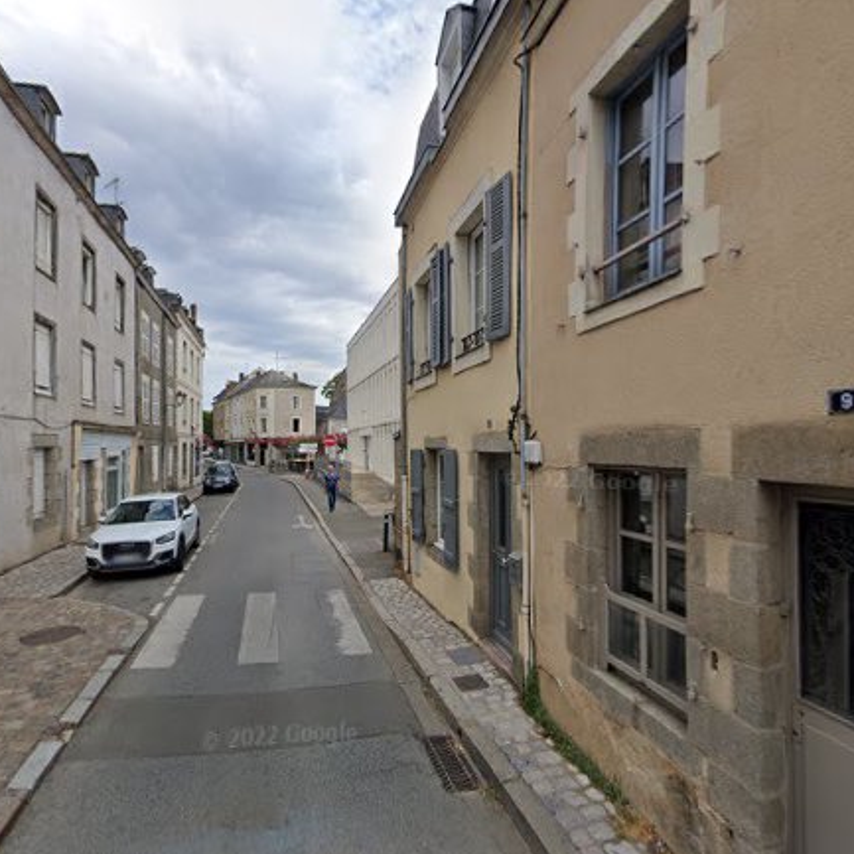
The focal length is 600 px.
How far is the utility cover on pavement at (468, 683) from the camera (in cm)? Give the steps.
Edge pixels: (455, 684), (486, 680)
True span: about 29.5 cm
Span in pixels = sqrt((486 - 455)^2 + (684 - 680)^2) = 31 px
Depth = focal length * true span / span in pixels = 600 * 29.5 / 31 = 571.0 cm
